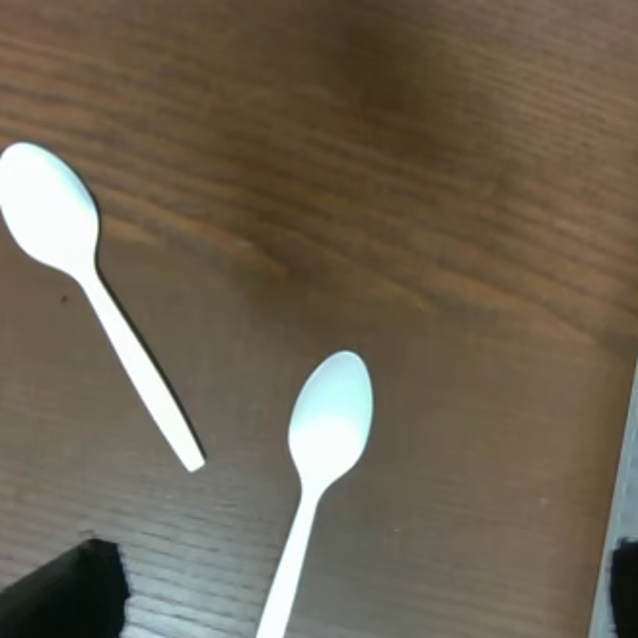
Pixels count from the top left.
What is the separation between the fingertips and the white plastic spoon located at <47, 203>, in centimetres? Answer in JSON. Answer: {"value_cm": 25.7}
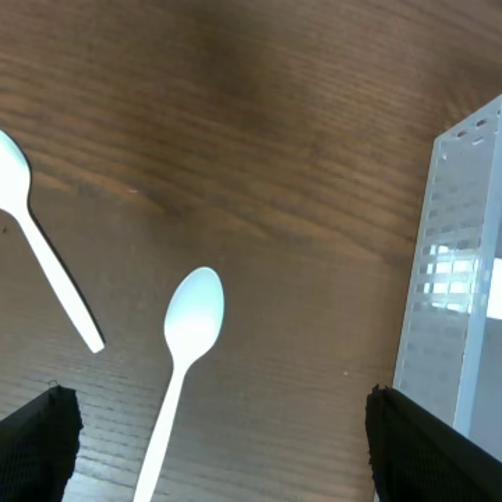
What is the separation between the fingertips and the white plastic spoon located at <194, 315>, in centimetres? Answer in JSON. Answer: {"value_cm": 20.8}
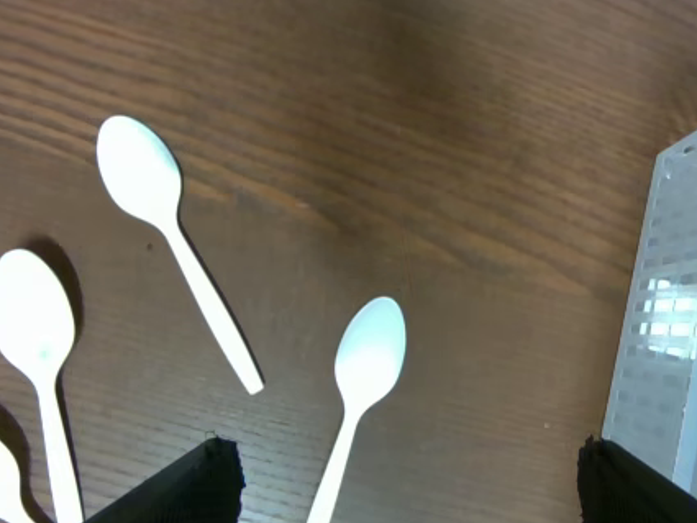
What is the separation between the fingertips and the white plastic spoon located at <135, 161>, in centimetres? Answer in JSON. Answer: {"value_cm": 26.0}
